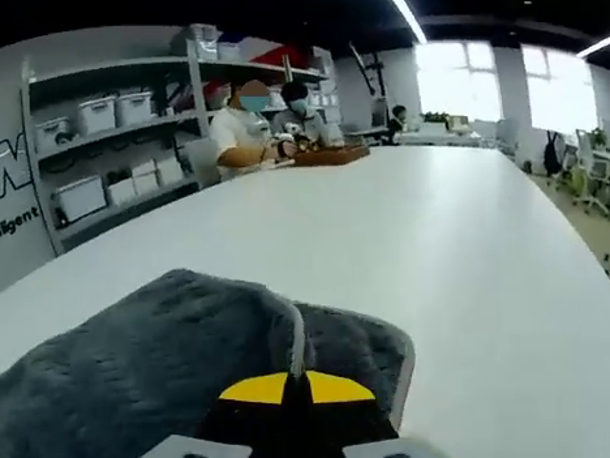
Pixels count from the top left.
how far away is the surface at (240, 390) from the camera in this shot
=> 8.8 centimeters
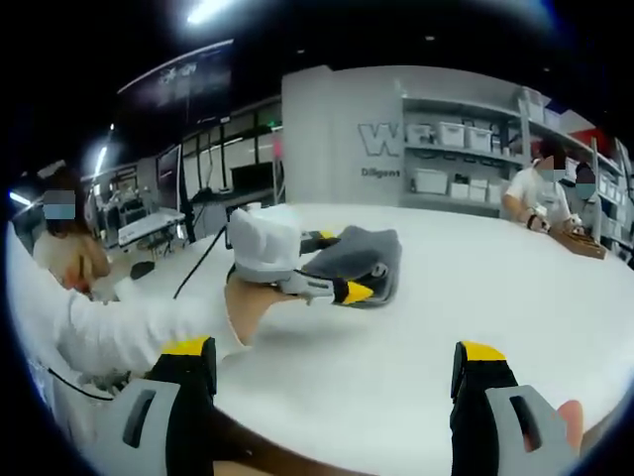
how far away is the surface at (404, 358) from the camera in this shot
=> 23.4 centimeters
